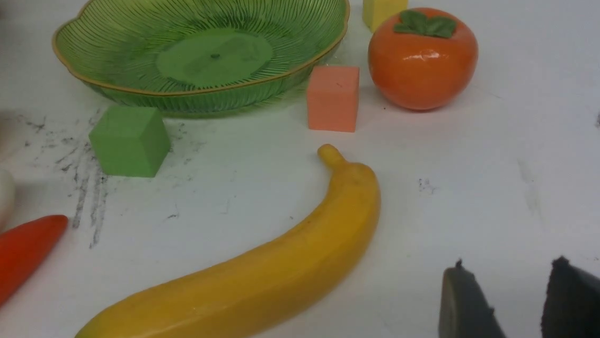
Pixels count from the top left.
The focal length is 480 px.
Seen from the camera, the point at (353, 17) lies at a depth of 20 inches.
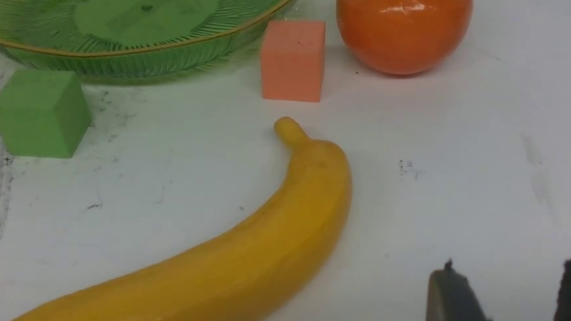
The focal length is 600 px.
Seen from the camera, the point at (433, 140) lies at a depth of 13 inches.
